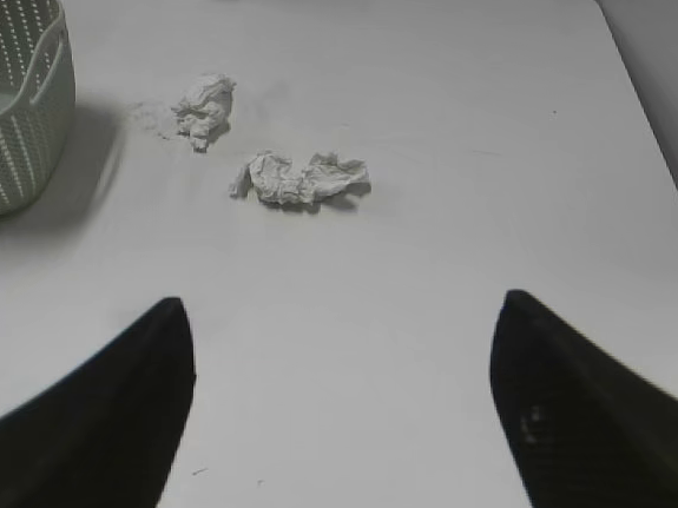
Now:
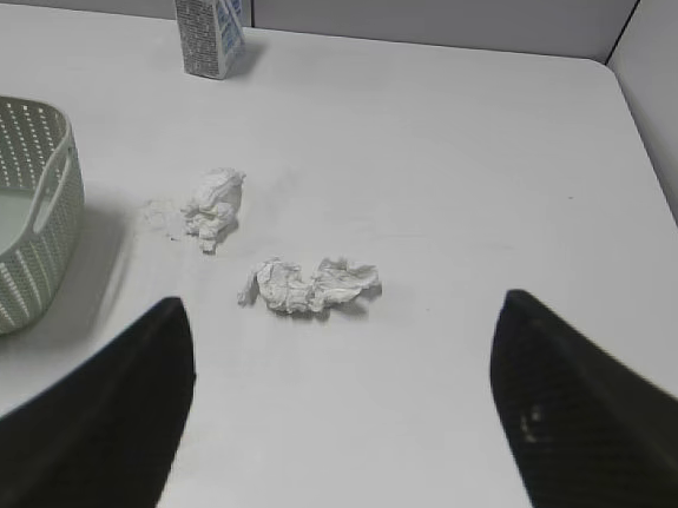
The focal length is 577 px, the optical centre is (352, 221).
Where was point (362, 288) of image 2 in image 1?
[352, 181]
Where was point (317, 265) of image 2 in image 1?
[308, 160]
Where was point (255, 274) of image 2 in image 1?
[247, 165]
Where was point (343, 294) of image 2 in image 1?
[334, 185]
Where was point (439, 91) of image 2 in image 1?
[427, 15]
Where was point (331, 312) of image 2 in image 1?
[322, 206]
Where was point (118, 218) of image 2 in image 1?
[109, 117]
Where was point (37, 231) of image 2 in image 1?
[32, 103]
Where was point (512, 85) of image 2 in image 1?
[499, 12]
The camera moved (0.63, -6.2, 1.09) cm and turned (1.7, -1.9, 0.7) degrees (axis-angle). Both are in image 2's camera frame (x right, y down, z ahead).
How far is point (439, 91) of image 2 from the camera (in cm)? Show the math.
Same point in image 1: (427, 15)
Lens distortion: small
Without the rotation = (427, 15) rotated by (-1.7, 1.9, -0.7) degrees = (443, 32)
Parallax in y = 32 - 91 = -59 px
Pixels from centre = 32 - 221 = -189 px
Depth = (focal length · move down - pixels from centre · move ahead) / parallax = (577 · (-6.2) - (-189) · 1.09) / (-59) = (-3577.4 - (-206.01)) / (-59) = -3371.39 / (-59) = 57.1 cm
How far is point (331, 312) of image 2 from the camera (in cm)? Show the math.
Same point in image 1: (322, 206)
Lens distortion: small
Without the rotation = (322, 206) rotated by (-1.7, 1.9, -0.7) degrees = (341, 223)
Parallax in y = 223 - 312 = -89 px
Pixels from centre = 223 - 221 = 2 px
Depth = (focal length · move down - pixels from centre · move ahead) / parallax = (577 · (-6.2) - 2 · 1.09) / (-89) = (-3577.4 - 2.18) / (-89) = -3579.58 / (-89) = 40.2 cm
